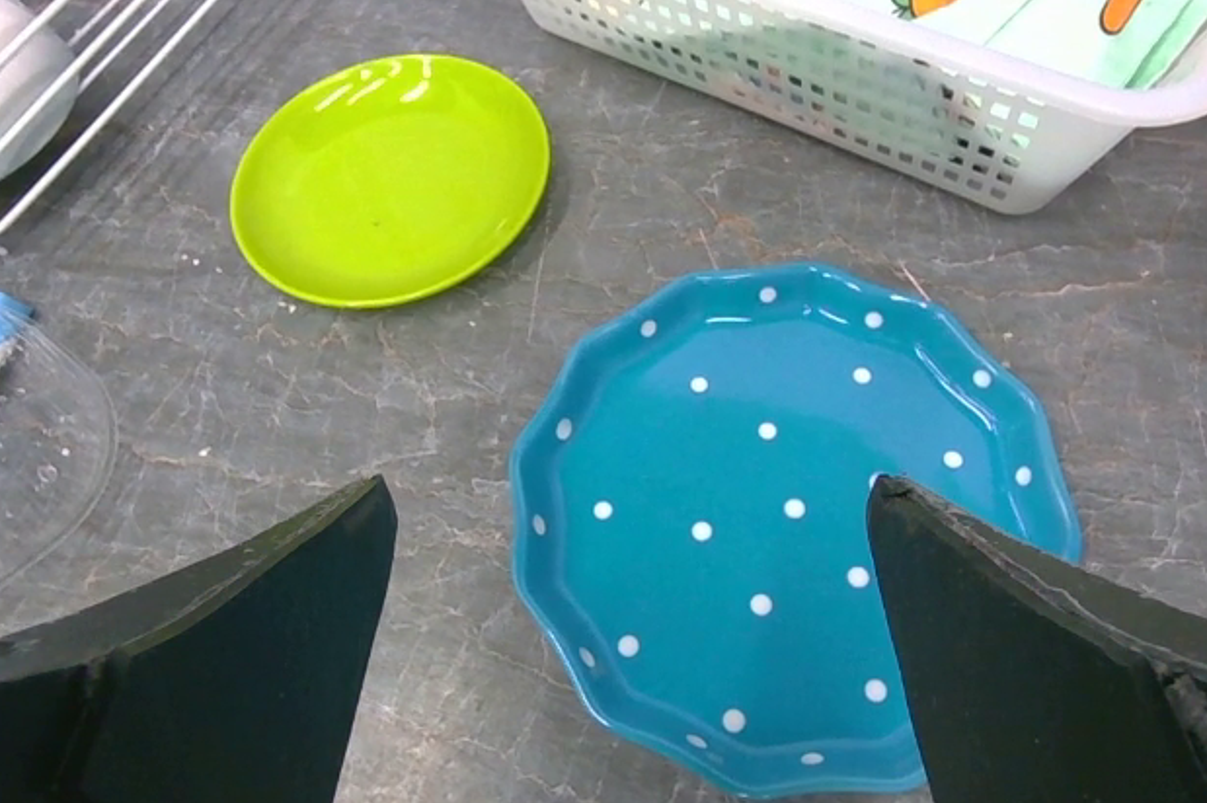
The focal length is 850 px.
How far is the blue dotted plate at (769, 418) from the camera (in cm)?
31.4
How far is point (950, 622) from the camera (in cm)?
11.1
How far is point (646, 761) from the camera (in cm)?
28.3
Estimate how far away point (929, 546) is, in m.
0.120
